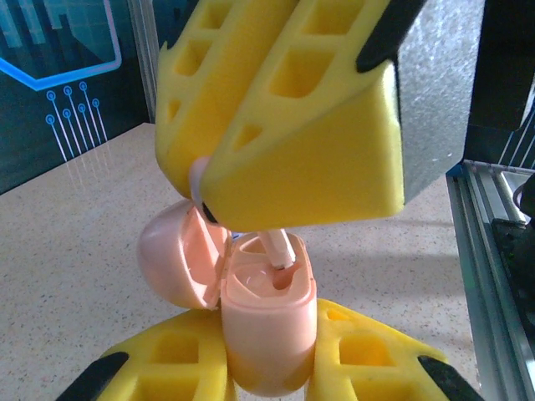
Input: With 12 o'clock as straight ahead, which is closer to the direction of the lid for a viewer at the camera looking where it looks: 3 o'clock or 9 o'clock?
Output: 9 o'clock
Input: To move the lid farther from the frame's centre, would a right or left pan of the camera help?
Output: Right
